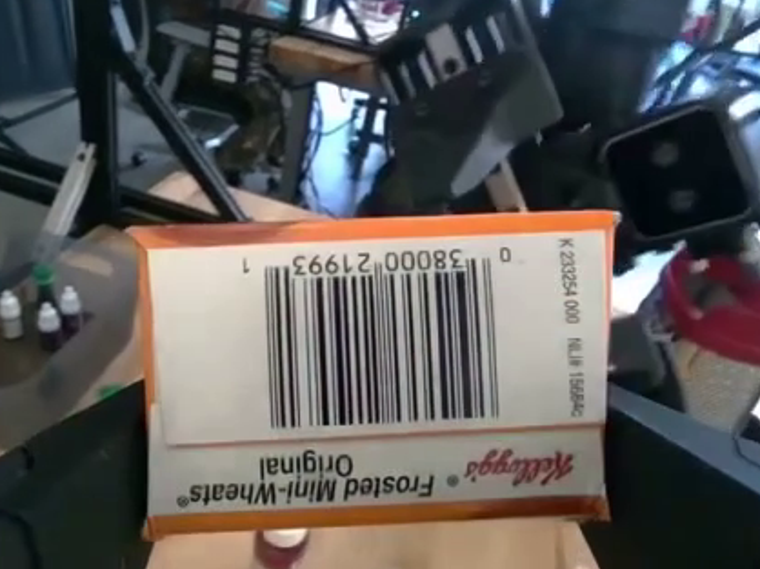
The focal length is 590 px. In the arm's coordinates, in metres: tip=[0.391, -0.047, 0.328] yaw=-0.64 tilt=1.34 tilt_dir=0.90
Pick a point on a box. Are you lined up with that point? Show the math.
Box: at (377, 349)
Where the gripper would land if lowered straight down: below the picture
Gap right in the picture ≈ -0.006 m
Gap up in the picture ≈ -0.017 m, ignoring height (the point only appears above the landing spot because of the viewpoint)
Picture right, in the arm's axes = (cos(yaw), sin(yaw)) = (cos(-0.64), sin(-0.64)) = (0.802, -0.597)
Picture up, in the arm's axes = (-sin(yaw), cos(yaw)) = (0.597, 0.802)
Move = gap right * picture right + gap up * picture up = -0.006 * (0.802, -0.597) + (-0.017) * (0.597, 0.802) = (-0.015, -0.010) m
Target = tip + move = (0.391, -0.047) + (-0.015, -0.010) = (0.376, -0.057) m
Distance to move = sqrt((-0.015)^2 + (-0.010)^2) = 0.018 m
Lined up (within 0.02 m)? 0.018 < 0.02, so yes
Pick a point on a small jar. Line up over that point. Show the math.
Small jar: at (279, 546)
Where the gripper would land if lowered straight down: below the picture
Gap right in the picture ≈ -0.001 m
Gap up in the picture ≈ 0.132 m
Picture right, in the arm's axes = (cos(yaw), sin(yaw)) = (cos(-0.64), sin(-0.64)) = (0.802, -0.597)
Picture up, in the arm's axes = (-sin(yaw), cos(yaw)) = (0.597, 0.802)
Move = gap right * picture right + gap up * picture up = -0.001 * (0.802, -0.597) + 0.132 * (0.597, 0.802) = (0.078, 0.106) m
Target = tip + move = (0.391, -0.047) + (0.078, 0.106) = (0.469, 0.059) m
Distance to move = sqrt(0.078^2 + 0.106^2) = 0.132 m
Lined up before moving (within 0.02 m)? 0.132 >= 0.02, so no
